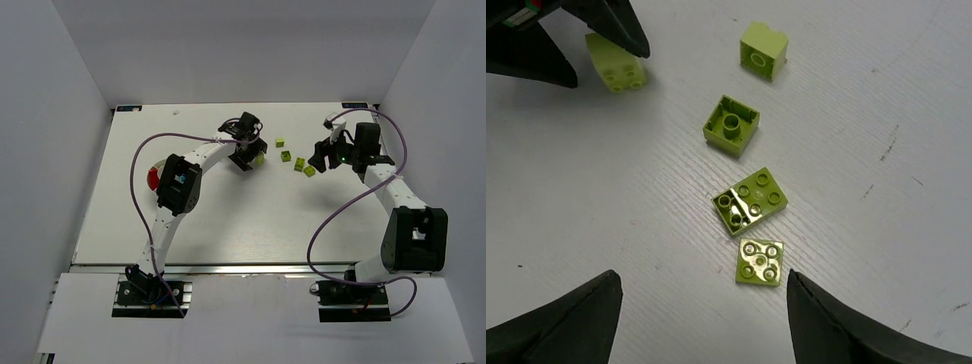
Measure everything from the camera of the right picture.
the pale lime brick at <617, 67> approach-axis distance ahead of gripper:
0.200 m
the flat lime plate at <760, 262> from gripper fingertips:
0.133 m
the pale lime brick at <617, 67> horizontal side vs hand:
Left
